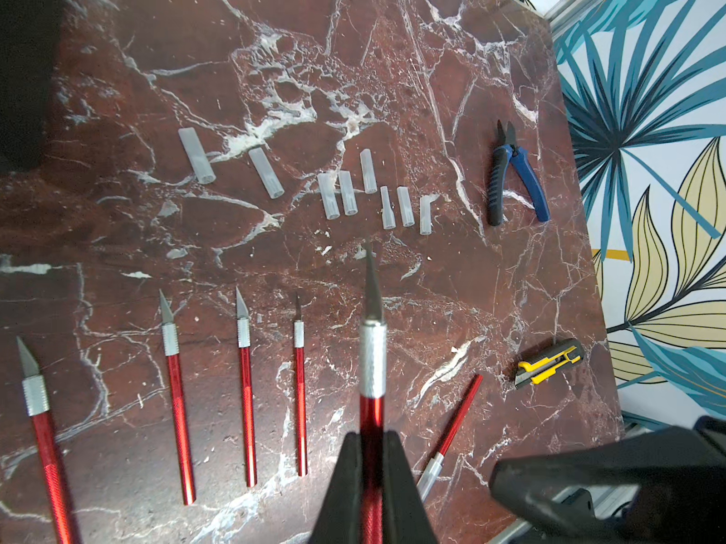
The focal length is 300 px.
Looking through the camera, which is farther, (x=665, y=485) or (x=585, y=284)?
(x=585, y=284)

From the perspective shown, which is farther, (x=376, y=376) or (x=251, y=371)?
(x=251, y=371)

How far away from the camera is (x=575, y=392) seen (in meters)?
0.446

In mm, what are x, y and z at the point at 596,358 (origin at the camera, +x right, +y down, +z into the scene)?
(380, 132, 485)

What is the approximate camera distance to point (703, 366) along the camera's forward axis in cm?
45.6

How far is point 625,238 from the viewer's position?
20.94 inches

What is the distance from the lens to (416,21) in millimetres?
386

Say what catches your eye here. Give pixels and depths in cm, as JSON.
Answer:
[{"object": "yellow-and-black utility knife", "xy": [547, 363], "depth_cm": 39.6}, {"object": "red carving knife", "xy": [372, 359], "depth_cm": 8.5}, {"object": "protective cap", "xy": [429, 470], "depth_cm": 29.8}]

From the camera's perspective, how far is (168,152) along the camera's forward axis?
9.20 inches

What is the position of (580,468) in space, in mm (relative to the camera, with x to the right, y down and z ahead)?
(82, 70, 113)

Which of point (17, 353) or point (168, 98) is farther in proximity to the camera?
point (168, 98)

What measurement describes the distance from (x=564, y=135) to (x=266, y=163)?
21.05 inches

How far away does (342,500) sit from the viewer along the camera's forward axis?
2.65 inches

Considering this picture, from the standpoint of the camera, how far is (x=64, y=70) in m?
0.210

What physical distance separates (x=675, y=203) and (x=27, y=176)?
2.496ft

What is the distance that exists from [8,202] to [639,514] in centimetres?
36.0

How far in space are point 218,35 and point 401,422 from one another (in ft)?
1.208

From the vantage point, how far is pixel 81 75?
0.215 m
